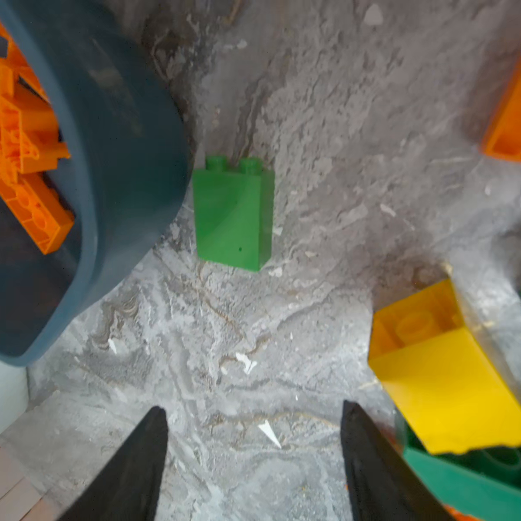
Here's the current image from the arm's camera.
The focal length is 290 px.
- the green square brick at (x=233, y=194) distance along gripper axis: 54 mm
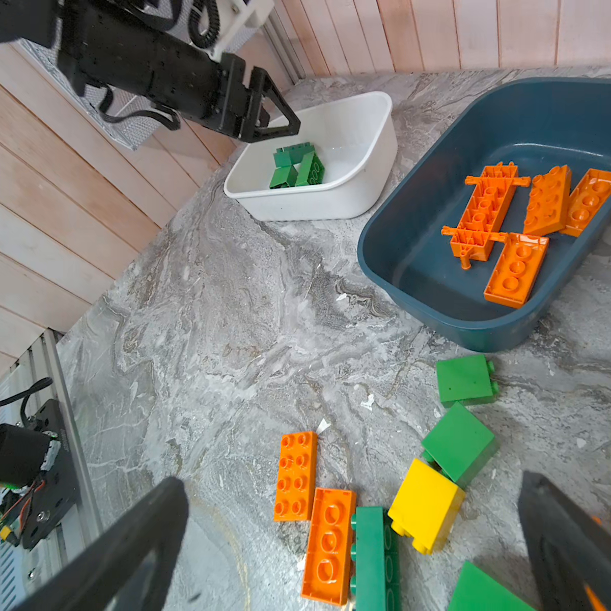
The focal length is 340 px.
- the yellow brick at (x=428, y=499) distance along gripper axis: 78 mm
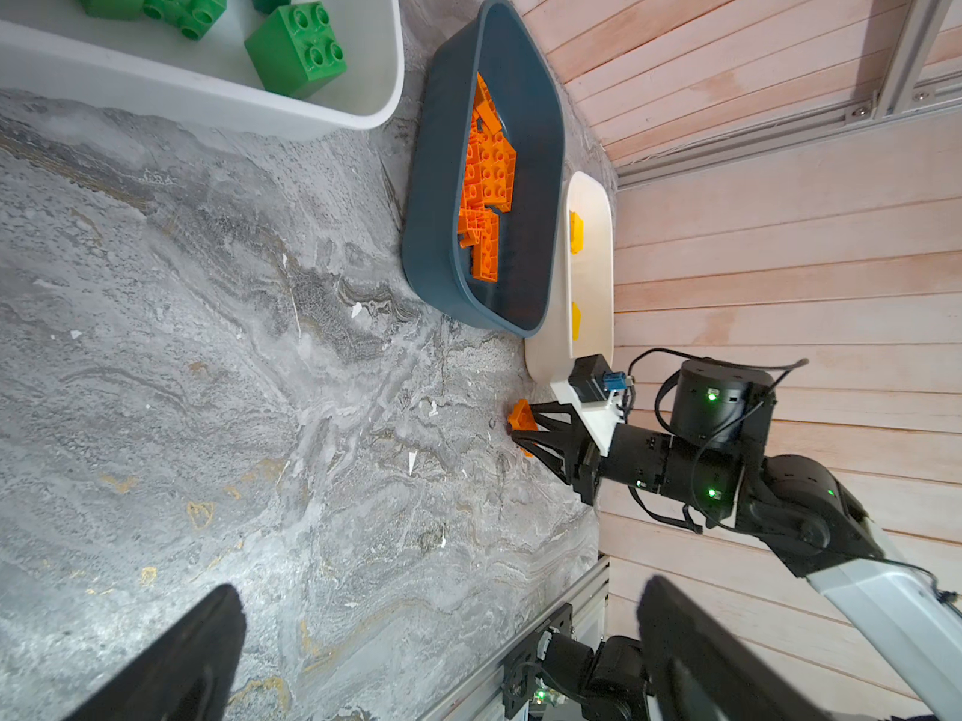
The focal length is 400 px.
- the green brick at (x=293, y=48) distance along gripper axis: 203 mm
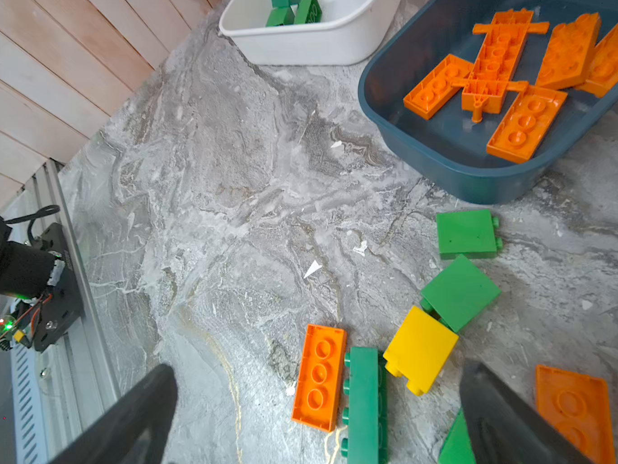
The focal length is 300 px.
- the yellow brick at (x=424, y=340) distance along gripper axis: 75 mm
